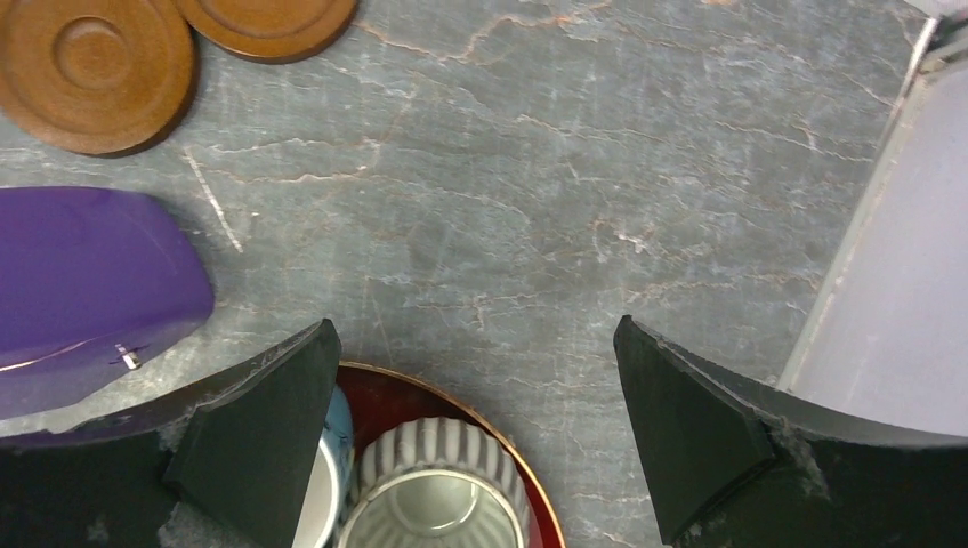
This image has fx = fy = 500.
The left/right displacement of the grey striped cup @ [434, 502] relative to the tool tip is 1.1 in left.
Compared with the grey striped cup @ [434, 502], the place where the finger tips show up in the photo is higher.
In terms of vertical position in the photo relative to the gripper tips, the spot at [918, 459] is further down.
